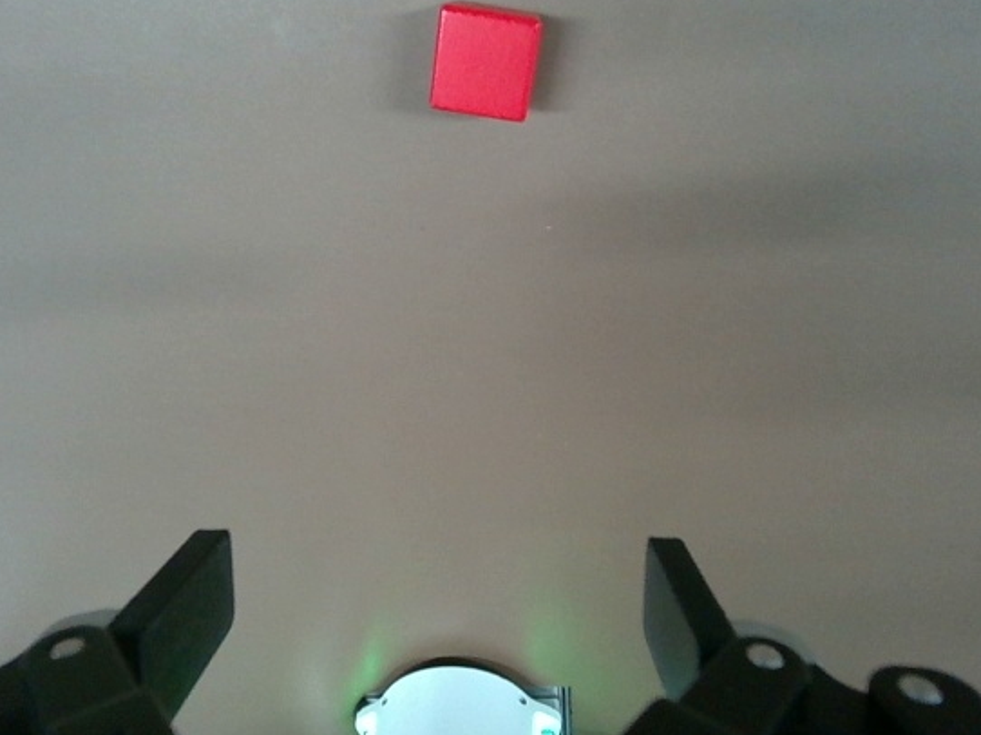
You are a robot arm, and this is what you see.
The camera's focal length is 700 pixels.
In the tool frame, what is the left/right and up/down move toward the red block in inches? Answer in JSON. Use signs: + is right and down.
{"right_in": 0.5, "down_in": -7.0}

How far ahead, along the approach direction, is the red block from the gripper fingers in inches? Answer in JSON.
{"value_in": 7.8}

